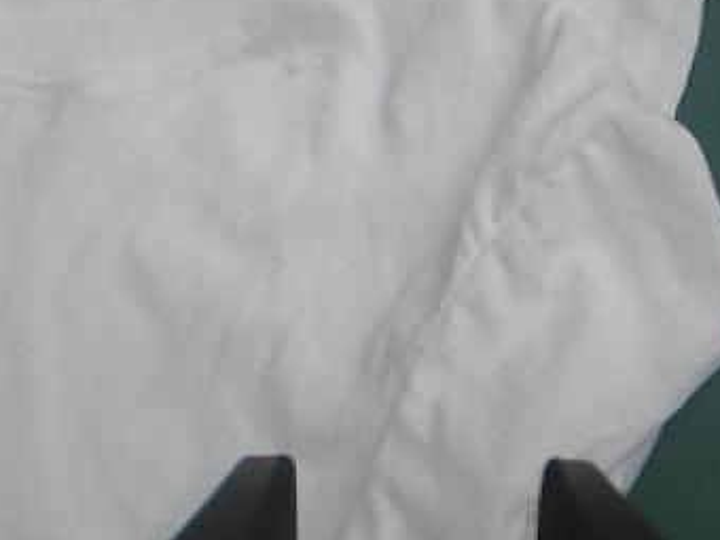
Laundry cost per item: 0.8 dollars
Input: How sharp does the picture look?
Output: Rather soft and slightly blurry
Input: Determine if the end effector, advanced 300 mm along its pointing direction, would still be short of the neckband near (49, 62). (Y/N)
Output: N.
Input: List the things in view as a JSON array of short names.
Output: ["white garment", "dark green surface", "two dark gripper fingers"]
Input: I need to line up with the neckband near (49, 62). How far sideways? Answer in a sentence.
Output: The left-right offset of the neckband near (49, 62) with respect to the end effector is 106 mm to the left.
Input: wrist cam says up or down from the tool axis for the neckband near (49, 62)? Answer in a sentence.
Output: In the camera picture, the vertical way to aim at the neckband near (49, 62) is up.
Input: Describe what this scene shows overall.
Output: A wrinkled white garment fills most of the view, with a sleeve folded on the right side. It lies on a dark green surface, and two dark gripper fingers poke in from the bottom edge.
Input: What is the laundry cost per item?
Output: The laundry cost is 0.8 dollars per item.
